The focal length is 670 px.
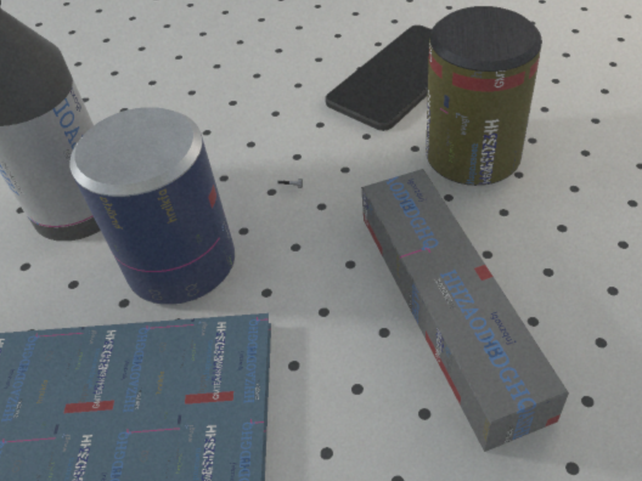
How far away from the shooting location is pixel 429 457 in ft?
1.20

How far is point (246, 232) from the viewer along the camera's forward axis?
0.48 meters

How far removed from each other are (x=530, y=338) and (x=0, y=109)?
333 mm

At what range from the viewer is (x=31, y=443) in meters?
0.38

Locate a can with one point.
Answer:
[156,203]

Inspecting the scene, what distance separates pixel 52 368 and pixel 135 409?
62 millimetres

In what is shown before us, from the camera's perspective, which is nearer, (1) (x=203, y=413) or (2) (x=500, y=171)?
(1) (x=203, y=413)

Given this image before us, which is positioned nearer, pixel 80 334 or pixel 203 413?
pixel 203 413

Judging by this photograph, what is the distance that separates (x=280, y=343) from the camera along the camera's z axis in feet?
1.38

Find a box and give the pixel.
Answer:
(462,312)

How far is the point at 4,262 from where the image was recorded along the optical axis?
0.49 metres

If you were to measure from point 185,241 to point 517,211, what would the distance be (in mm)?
233

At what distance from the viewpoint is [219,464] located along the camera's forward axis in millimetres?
362

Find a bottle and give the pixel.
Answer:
(18, 105)

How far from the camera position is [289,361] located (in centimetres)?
41.3

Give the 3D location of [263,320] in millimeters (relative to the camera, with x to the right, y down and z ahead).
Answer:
(-35, 49, 420)

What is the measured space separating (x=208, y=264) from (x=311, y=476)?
14.6 cm

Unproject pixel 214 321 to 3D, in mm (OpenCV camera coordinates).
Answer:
(-65, 50, 423)

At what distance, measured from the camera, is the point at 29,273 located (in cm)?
47.8
